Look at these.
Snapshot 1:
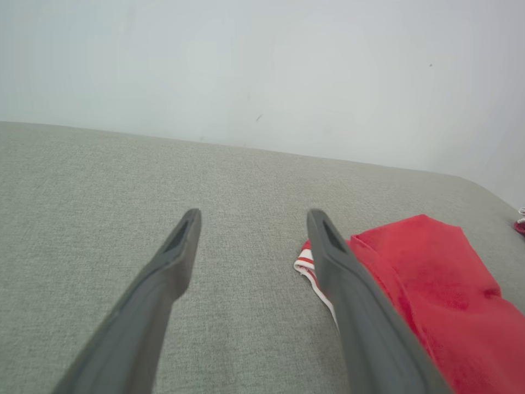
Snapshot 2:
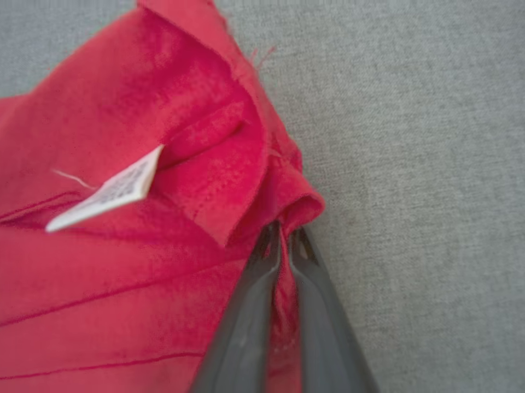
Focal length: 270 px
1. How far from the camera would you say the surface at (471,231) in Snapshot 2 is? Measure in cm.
Relative to the camera, the surface at (471,231) in Snapshot 2 sits at a depth of 8.6cm.
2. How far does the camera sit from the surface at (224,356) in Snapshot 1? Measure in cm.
The distance from the camera to the surface at (224,356) in Snapshot 1 comes out to 17.2cm.
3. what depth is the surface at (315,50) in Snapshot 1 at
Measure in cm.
The z-distance from the camera to the surface at (315,50) in Snapshot 1 is 53.2cm.
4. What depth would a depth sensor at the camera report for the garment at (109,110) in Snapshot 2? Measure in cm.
The z-distance from the camera to the garment at (109,110) in Snapshot 2 is 10.5cm.
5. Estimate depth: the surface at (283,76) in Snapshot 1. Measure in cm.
The z-distance from the camera to the surface at (283,76) in Snapshot 1 is 54.8cm.
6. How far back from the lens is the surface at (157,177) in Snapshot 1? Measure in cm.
Measured from the camera, the surface at (157,177) in Snapshot 1 is 29.6cm away.
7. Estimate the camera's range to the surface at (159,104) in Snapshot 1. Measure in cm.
The distance from the camera to the surface at (159,104) in Snapshot 1 is 52.0cm.
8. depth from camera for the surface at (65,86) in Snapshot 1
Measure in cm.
The surface at (65,86) in Snapshot 1 sits 46.0cm from the camera.
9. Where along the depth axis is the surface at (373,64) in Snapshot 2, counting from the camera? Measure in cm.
From the lens, the surface at (373,64) in Snapshot 2 is about 10.2cm away.
